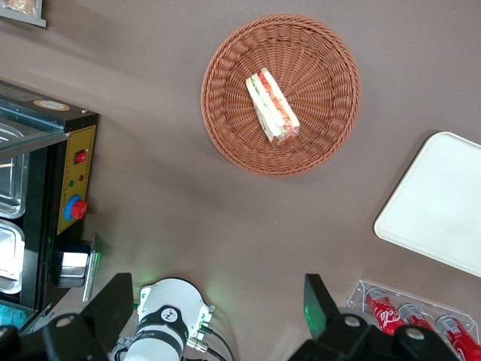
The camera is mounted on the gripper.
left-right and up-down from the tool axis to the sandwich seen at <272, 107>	0.066 metres right and 0.126 metres up
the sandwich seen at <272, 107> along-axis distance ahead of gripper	0.364 metres
